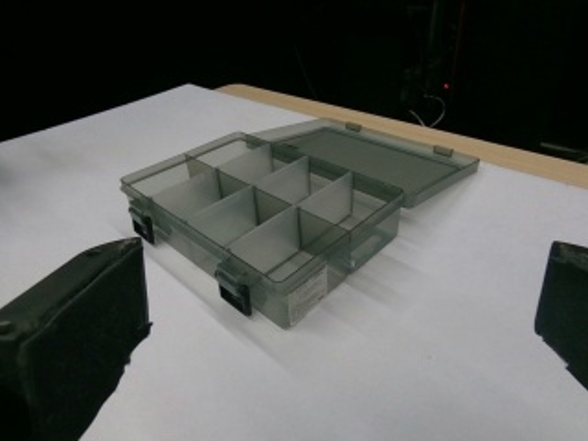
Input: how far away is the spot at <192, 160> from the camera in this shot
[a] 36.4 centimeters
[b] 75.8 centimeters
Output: [a]
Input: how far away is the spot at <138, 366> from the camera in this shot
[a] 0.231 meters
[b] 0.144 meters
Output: [a]
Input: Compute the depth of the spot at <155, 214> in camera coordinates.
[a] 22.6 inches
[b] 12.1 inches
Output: [b]
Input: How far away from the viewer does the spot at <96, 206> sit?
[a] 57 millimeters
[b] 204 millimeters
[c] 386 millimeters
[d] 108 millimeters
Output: [c]
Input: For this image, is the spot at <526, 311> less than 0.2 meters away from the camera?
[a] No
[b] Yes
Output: [a]
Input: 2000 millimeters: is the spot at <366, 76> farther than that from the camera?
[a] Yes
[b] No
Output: [b]
